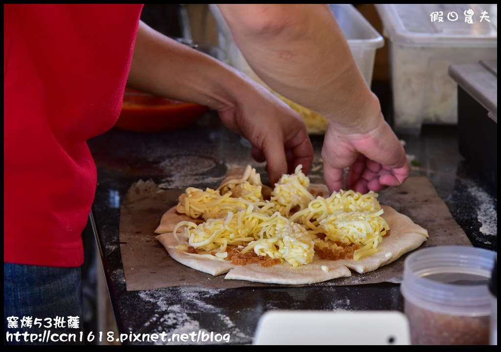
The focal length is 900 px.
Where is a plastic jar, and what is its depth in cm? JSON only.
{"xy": [448, 295], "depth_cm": 77.0}
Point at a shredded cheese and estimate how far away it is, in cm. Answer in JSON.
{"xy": [279, 219], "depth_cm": 107.2}
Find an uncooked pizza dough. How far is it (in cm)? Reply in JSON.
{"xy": [285, 271], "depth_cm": 101.2}
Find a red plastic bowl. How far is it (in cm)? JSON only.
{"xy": [155, 113], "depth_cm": 141.8}
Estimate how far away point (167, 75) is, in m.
1.18
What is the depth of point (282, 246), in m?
1.03
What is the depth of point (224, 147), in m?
1.42
